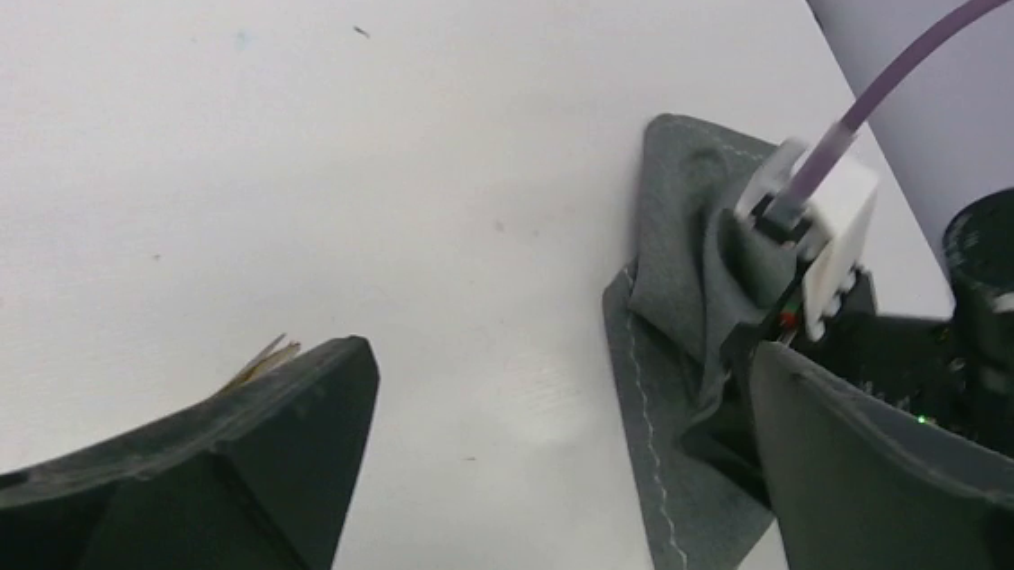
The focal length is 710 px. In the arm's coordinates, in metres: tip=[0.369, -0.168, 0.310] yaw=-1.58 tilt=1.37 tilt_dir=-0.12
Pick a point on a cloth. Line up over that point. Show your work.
Cloth: at (705, 276)
Spot straight below the gripper: (299, 503)
Offset right in the picture ≈ 0.276 m
Offset up in the picture ≈ 0.194 m
Picture right, in the arm's axes = (cos(yaw), sin(yaw)) = (cos(-1.58), sin(-1.58)) = (-0.009, -1.000)
Picture up, in the arm's axes = (-sin(yaw), cos(yaw)) = (1.000, -0.009)
Move = offset right · picture right + offset up · picture up = 0.276 · (-0.009, -1.000) + 0.194 · (1.000, -0.009) = (0.192, -0.278) m
New position = tip + move = (0.369, -0.168) + (0.192, -0.278) = (0.561, -0.446) m
Length of the move = √(0.192² + (-0.278)²) = 0.338 m
Lined up to begin with (within 0.02 m)? 0.338 ≥ 0.02, so no
